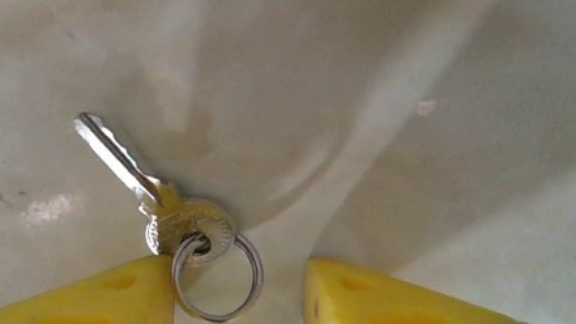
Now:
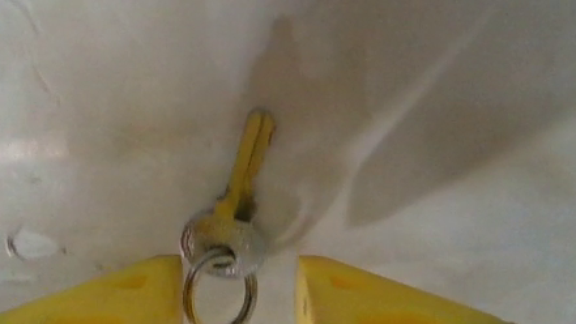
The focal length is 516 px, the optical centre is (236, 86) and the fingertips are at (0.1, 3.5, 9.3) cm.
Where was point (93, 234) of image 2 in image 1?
out of view
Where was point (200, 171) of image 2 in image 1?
[73, 69]
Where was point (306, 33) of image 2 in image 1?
out of view
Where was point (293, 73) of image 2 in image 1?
out of view
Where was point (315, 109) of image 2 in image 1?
out of view
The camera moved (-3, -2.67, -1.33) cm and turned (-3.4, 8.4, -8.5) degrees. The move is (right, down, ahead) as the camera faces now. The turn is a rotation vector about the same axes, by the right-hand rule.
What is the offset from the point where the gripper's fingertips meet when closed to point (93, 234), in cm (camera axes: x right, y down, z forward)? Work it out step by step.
Match in image 1: out of view, so can't triangulate
Depth ~ 9.2 cm
Right of the camera = (x - centre x) * depth / focal length = (93 - 236) * 9.2 / 516 = -2.5 cm
Down from the camera = (y - centre y) * depth / focal length = (234 - 86) * 9.2 / 516 = 2.6 cm
From the fingertips = (right, down, depth) - fingertips = (-2.5, 2.6, 9.2) - (0.1, 3.5, 9.3) = (-2.6, -0.9, -0.1) cm
Would closing now pinch that exact spot? maybe
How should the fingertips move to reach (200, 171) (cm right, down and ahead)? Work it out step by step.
Match in image 1: (73, 69)
Lens distortion: small
With the camera's turn undone = (73, 69) rotated by (3.4, -8.4, 8.5) degrees = (-9, 5)
Disparity in x = -9 - 200 = -209 px
Pixels from centre = -9 - 236 = -245 px
Depth = (focal length * move right - pixels from centre * move ahead) / disparity = (516 * (-3) - (-245) * (-1.33)) / (-209) = (-1548 - 325.85) / (-209) = -1873.85 / (-209) = 9.0 cm
Right of the camera = (x - centre x) * depth / focal length = (200 - 236) * 9.0 / 516 = -0.6 cm
Down from the camera = (y - centre y) * depth / focal length = (171 - 86) * 9.0 / 516 = 1.5 cm
From the fingertips = (right, down, depth) - fingertips = (-0.6, 1.5, 9.0) - (0.1, 3.5, 9.3) = (-0.7, -2.0, -0.3) cm
Would closing now pinch that exact spot? no
